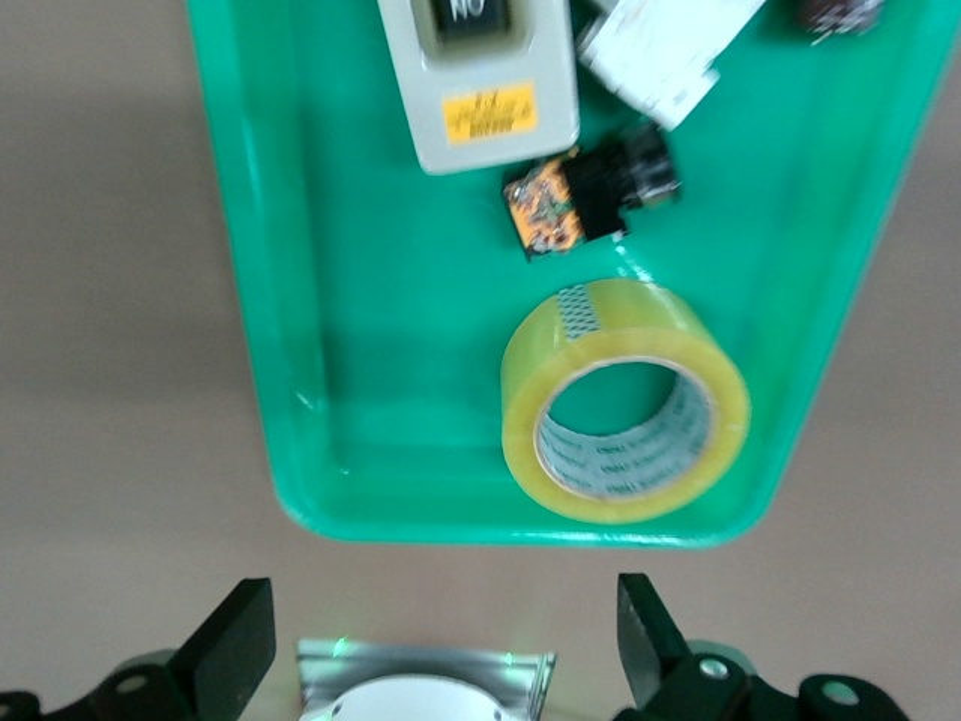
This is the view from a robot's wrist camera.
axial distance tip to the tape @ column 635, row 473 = 13.0 centimeters
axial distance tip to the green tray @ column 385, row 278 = 11.6 centimeters
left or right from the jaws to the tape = right
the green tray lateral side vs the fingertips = left
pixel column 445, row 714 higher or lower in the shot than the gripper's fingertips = lower
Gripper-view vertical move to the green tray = up
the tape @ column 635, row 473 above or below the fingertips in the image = above
